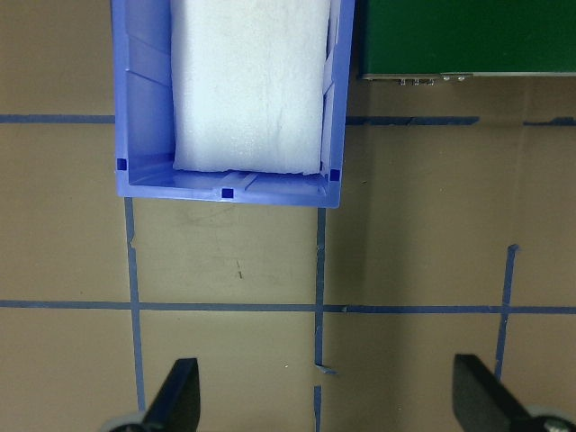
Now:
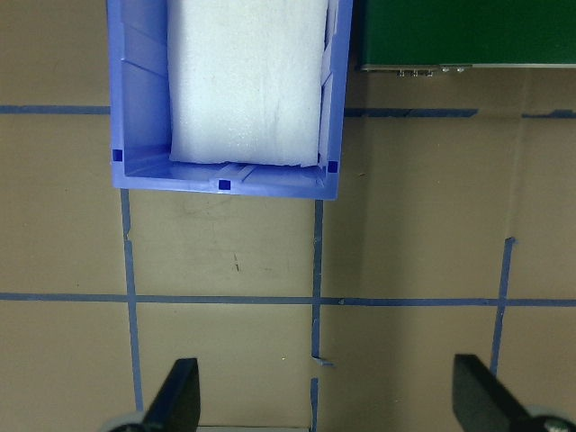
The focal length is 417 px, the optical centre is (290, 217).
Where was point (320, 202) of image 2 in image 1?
[323, 209]
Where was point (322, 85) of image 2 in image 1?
[324, 93]
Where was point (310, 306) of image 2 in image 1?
[312, 313]
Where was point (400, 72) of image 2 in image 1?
[401, 81]
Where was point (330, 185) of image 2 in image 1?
[333, 193]
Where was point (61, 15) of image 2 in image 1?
[67, 26]
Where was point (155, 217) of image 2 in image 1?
[158, 225]
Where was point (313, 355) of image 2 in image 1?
[316, 363]
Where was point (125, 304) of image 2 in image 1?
[129, 311]
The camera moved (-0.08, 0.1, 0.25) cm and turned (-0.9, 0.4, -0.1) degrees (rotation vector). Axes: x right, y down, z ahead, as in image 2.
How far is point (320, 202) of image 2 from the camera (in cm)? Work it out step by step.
Match in image 1: (323, 209)
Lens distortion: small
Corrected for the turn = (323, 209) rotated by (0.9, -0.4, 0.1) degrees = (320, 203)
Shift in y = 203 - 202 = 1 px, too small to triangulate
Depth ≈ 51.7 cm
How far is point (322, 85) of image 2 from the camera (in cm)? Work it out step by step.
Match in image 1: (324, 93)
Lens distortion: small
Corrected for the turn = (324, 93) rotated by (0.9, -0.4, 0.1) degrees = (321, 86)
Shift in x = 321 - 322 = -1 px, too small to triangulate
Depth ≈ 44.8 cm
